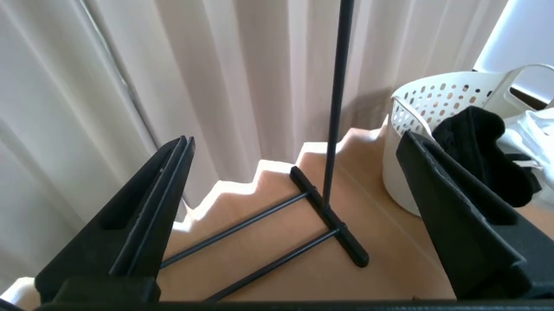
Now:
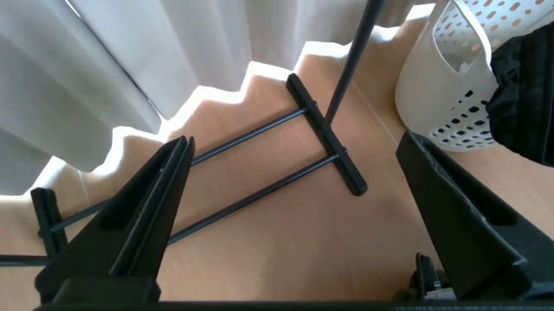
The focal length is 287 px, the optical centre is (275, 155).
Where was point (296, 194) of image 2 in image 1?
[303, 267]
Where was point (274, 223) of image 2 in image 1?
[284, 295]
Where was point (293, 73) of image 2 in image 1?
[294, 166]
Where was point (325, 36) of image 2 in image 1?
[319, 137]
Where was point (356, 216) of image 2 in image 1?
[361, 286]
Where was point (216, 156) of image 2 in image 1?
[231, 236]
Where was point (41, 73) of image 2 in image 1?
[106, 164]
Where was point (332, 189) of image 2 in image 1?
[336, 261]
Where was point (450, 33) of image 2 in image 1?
[416, 127]
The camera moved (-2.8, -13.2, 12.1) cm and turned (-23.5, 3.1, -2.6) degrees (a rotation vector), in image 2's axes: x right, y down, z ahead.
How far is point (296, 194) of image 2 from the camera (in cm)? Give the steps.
Same point in image 1: (303, 267)
Lens distortion: small
With the camera's turn undone = (303, 267) rotated by (23.5, -3.1, 2.6) degrees = (284, 145)
Parallax in y = 145 - 194 = -49 px
Pixels from centre = 145 - 155 = -10 px
Depth = (focal length * move down - pixels from centre * move ahead) / parallax = (287 * (-13.2) - (-10) * 12.1) / (-49) = (-3788.4 - (-121)) / (-49) = -3667.4 / (-49) = 74.8 cm
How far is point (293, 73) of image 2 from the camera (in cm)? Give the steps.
Same point in image 1: (294, 166)
Lens distortion: small
With the camera's turn undone = (294, 166) rotated by (23.5, -3.1, 2.6) degrees = (281, 44)
Parallax in y = 44 - 73 = -29 px
Pixels from centre = 44 - 155 = -111 px
Depth = (focal length * move down - pixels from centre * move ahead) / parallax = (287 * (-13.2) - (-111) * 12.1) / (-29) = (-3788.4 - (-1343.1)) / (-29) = -2445.3 / (-29) = 84.3 cm
